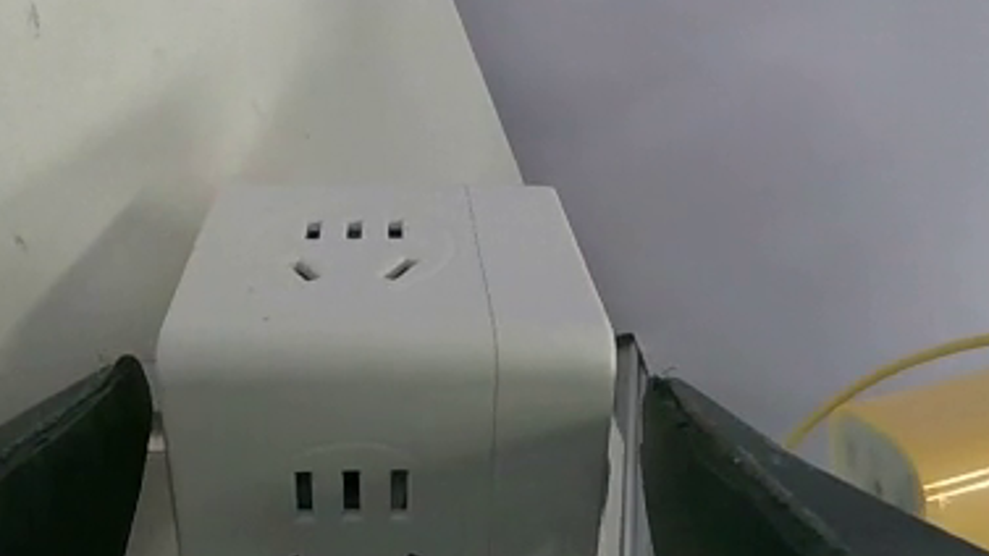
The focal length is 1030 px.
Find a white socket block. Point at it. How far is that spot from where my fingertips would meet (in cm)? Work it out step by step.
Where the fingertips would meet: at (390, 393), depth ≈ 14.9 cm
White socket block: at (386, 357), depth ≈ 12.4 cm
Forward = object depth − fingertip depth = 12.4 − 14.9 = -2.5 cm
Right of the fingertips ≈ 0.1 cm
Down from the fingertips ≈ -0.7 cm
Total distance = √(forward² + right² + down²) = √((-2.5)² + 0.1² + (-0.7)²) = 2.6 cm
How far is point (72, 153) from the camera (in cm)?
18.1
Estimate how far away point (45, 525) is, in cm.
11.1
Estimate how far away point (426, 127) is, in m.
0.362
